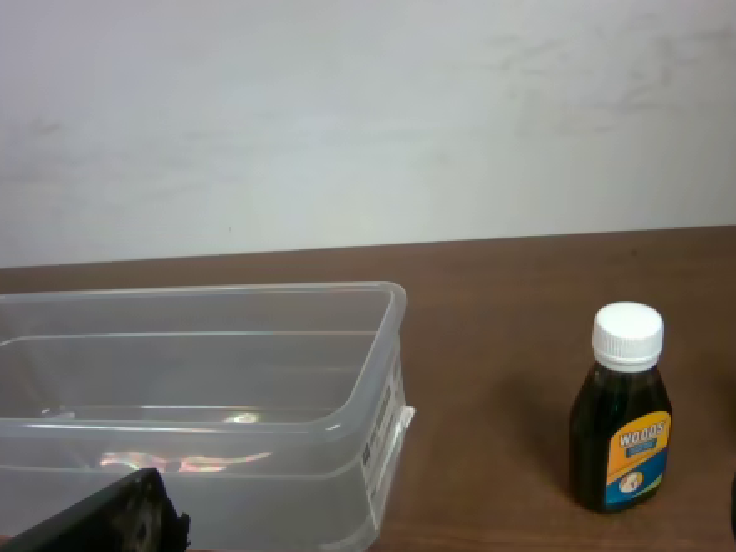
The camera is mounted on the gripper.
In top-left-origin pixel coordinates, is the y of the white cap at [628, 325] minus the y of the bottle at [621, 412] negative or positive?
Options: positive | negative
negative
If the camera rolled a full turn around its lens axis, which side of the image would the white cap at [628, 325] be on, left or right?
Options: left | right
right
